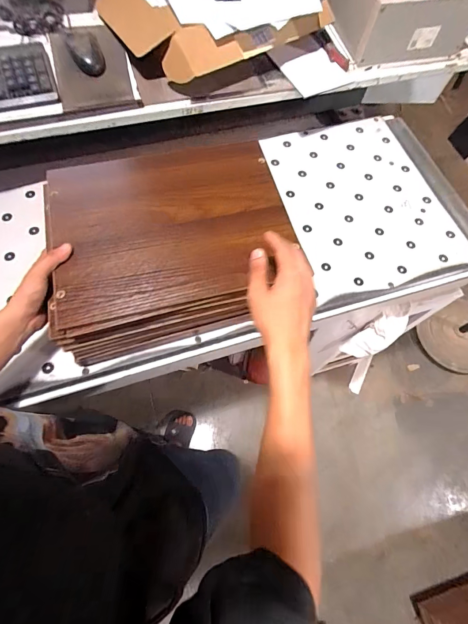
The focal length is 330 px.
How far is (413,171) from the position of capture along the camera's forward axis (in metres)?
0.778

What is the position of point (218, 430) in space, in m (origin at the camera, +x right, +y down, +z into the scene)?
(-0.069, 0.520, 1.437)

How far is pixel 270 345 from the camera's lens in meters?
0.378

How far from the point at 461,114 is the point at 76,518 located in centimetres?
247.3

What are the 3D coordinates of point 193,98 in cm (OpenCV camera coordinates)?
(-8.8, -46.2, 71.0)

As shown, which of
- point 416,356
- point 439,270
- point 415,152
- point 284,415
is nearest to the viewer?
point 284,415

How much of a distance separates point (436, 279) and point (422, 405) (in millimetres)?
991

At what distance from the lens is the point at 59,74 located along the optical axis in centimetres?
71.2

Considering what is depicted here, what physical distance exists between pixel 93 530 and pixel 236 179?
60.6 centimetres

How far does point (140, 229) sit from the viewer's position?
0.543m

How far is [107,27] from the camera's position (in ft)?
2.501

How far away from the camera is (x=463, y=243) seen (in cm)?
69.7

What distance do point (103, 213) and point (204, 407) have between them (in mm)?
1109

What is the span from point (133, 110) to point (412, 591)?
69.43 inches

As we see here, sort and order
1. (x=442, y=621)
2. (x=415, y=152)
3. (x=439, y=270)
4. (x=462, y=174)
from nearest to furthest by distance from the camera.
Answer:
(x=439, y=270) → (x=415, y=152) → (x=442, y=621) → (x=462, y=174)

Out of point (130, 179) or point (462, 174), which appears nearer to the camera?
point (130, 179)

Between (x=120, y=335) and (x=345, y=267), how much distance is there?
1.506ft

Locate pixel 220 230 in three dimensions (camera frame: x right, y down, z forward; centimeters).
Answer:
(-2.3, -13.6, 54.8)

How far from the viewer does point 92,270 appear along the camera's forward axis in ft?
1.651

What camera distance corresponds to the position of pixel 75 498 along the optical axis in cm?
50.4

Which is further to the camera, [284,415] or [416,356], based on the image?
[416,356]

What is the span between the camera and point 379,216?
0.732m

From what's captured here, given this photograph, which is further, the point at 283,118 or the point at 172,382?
the point at 172,382
